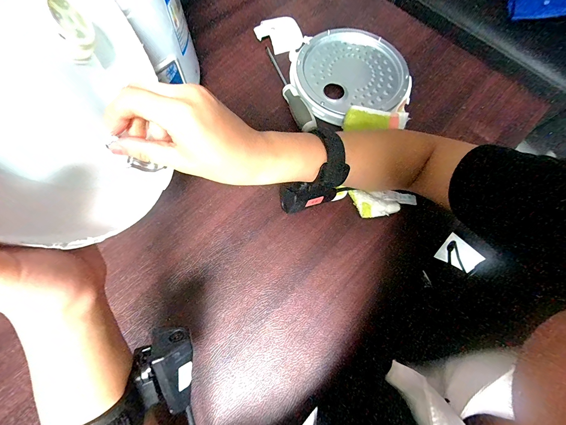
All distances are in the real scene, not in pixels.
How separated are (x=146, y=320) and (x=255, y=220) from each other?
0.179m

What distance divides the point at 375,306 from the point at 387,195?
0.147 meters

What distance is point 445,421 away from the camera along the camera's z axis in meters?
0.155

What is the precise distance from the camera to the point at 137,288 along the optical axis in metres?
0.328

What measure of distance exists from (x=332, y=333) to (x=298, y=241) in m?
0.119

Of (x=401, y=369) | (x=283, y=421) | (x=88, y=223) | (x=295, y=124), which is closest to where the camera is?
(x=88, y=223)

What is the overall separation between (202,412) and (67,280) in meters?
0.233

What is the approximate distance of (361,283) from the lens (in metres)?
0.339

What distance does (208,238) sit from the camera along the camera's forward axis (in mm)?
351

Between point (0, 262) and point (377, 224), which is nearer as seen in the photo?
point (0, 262)

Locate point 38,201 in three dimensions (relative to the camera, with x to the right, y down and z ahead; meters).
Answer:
(-0.156, -0.007, 0.167)

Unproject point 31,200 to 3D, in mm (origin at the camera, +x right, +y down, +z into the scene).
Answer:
(-157, -7, 163)

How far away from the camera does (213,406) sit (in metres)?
0.289

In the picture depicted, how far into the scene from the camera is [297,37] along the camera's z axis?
0.476 meters

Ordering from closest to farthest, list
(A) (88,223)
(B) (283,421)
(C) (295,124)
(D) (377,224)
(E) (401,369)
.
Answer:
(A) (88,223) < (E) (401,369) < (B) (283,421) < (D) (377,224) < (C) (295,124)

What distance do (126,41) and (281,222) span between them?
0.250 m

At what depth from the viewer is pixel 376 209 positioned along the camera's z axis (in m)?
0.353

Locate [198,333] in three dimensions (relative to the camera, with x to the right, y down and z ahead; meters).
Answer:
(-0.100, 0.144, 0.312)

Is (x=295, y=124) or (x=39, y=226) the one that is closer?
(x=39, y=226)

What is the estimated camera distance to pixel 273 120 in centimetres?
42.5

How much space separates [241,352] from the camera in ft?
1.011

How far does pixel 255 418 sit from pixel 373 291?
19.8 cm

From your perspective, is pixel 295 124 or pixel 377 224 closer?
pixel 377 224
